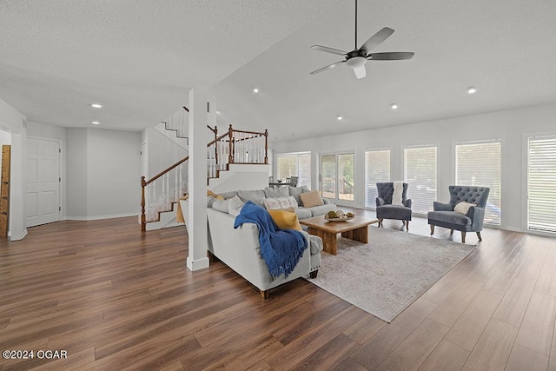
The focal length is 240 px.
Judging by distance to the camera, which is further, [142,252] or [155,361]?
[142,252]

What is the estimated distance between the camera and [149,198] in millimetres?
5676

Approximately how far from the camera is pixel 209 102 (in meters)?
6.80

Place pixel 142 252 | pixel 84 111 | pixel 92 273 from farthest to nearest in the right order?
pixel 84 111 > pixel 142 252 > pixel 92 273

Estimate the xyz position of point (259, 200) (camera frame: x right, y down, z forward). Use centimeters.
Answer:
(-41, 33, 524)

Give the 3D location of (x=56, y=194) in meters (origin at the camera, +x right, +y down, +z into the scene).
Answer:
(-5.92, 0.23, 6.32)

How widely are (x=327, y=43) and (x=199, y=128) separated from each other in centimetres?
264

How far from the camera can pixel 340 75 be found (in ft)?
16.8

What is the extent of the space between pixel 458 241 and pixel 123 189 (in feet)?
28.1

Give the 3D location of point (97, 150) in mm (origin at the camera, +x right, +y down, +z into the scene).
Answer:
(-5129, -989, 6719)

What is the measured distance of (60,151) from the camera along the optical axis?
6.39 metres

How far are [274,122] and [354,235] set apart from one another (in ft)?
17.8

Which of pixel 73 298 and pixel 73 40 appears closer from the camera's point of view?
pixel 73 40

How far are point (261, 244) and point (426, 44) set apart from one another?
13.3ft

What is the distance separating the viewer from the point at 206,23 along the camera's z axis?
1.90 meters

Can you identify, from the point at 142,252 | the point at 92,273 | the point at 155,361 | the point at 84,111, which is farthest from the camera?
the point at 84,111

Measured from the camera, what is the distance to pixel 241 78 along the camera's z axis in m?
6.07

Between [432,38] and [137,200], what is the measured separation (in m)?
8.13

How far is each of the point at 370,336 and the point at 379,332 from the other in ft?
0.34

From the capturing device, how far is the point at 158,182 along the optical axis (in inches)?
237

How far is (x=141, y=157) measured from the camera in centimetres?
727

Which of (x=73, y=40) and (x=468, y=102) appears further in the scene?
(x=468, y=102)

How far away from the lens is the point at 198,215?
336 centimetres
